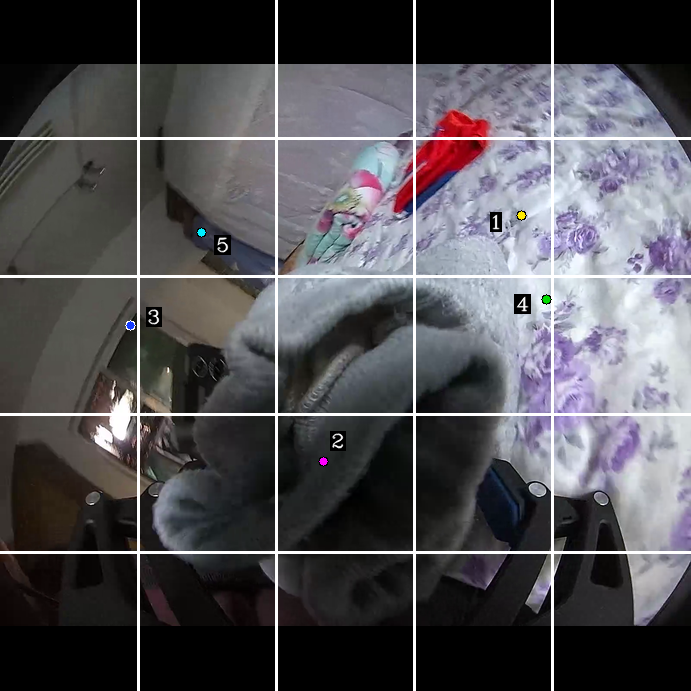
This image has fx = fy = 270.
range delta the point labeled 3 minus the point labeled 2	1425 mm
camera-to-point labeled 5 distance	1513 mm
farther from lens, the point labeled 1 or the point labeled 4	The point labeled 1
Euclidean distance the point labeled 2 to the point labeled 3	2157 mm
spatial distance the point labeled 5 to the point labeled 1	1937 mm
